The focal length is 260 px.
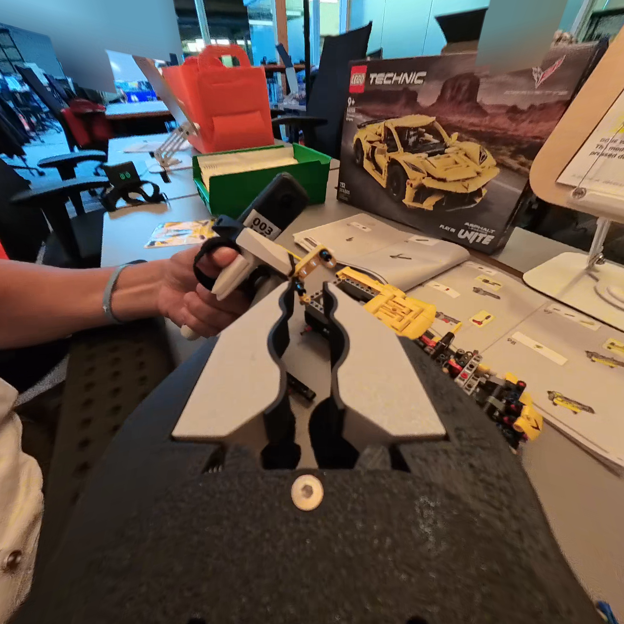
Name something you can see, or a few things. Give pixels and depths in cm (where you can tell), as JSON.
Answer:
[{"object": "beam", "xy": [312, 261], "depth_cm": 16.2}, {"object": "document stand", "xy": [594, 270], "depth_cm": 40.7}, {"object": "part-built yellow car", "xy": [400, 309], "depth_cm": 26.5}, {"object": "orange bag", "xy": [233, 101], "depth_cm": 91.8}, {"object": "green bin", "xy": [264, 180]}]

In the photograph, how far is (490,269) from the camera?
16.33 inches

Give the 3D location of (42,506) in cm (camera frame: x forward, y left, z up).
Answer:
(18.6, 19.2, -13.9)

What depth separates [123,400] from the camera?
244mm

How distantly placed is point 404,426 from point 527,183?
48.8cm

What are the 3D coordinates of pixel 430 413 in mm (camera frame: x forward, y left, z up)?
(68, -31, -26)

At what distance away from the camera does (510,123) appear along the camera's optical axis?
0.370m

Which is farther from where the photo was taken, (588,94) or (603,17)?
(603,17)

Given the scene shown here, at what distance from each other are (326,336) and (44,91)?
11.465 feet

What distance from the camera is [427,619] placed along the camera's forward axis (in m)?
0.037

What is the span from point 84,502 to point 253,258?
15.6 cm

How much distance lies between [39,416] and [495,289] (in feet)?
1.959

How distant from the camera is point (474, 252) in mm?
472

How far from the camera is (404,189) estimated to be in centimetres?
52.5

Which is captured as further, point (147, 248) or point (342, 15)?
point (342, 15)

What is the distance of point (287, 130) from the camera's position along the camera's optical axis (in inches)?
141.83

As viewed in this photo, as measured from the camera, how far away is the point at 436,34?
11.584 ft

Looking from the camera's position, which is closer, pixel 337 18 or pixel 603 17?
pixel 603 17
